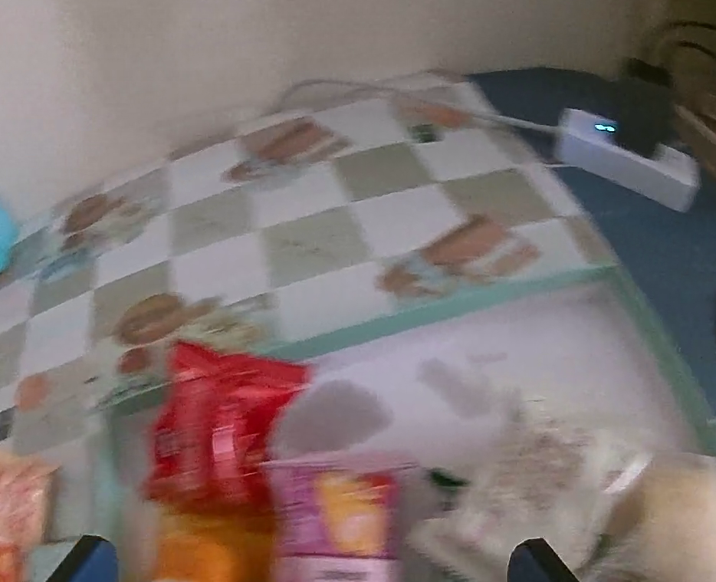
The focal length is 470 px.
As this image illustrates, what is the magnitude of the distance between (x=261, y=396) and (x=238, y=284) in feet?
0.395

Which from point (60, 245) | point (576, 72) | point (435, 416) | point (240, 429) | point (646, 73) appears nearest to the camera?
point (240, 429)

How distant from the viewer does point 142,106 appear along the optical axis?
1.257 feet

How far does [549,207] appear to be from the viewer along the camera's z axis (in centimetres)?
31.3

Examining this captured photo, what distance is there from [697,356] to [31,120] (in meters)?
0.548

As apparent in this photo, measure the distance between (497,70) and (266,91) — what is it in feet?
0.806

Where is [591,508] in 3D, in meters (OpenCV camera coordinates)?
(0.085, 0.070, 0.139)

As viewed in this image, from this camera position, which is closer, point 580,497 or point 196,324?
point 580,497

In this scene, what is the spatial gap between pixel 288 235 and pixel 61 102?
0.260 m

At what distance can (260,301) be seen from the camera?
0.285m

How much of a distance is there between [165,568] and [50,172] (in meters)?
0.401

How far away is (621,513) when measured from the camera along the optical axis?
0.448 ft

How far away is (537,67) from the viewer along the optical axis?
0.470m

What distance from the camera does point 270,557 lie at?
0.167 metres

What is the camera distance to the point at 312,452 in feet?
0.717

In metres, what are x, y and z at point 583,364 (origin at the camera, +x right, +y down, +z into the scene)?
(0.123, 0.034, 0.234)

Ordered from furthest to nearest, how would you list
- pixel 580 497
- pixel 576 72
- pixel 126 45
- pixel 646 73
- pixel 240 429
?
pixel 576 72 > pixel 126 45 > pixel 646 73 > pixel 240 429 > pixel 580 497

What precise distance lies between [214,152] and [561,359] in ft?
1.075

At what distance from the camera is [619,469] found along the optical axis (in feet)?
0.474

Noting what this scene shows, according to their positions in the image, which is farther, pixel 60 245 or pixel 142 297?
pixel 60 245

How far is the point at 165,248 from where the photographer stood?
1.094 ft

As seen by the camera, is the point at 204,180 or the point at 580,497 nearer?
the point at 580,497

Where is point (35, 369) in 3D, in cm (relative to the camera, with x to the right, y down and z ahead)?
(-23.0, 4.5, 27.8)
